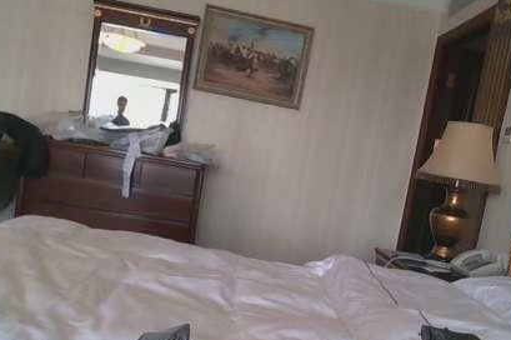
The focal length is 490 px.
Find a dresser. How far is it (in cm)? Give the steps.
Position in the image: (79, 190)
Edges: (41, 177), (199, 202)
Size in the image = √((199 − 41)² + (202 − 177)²) = 160 px
Actual size ≈ 102.7 cm
Depth = focal length × actual size ÷ size in the image = 490 × 102.7 ÷ 160 = 314.5 cm
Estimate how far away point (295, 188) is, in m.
3.83
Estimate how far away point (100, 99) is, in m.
3.53
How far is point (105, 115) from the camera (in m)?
3.50
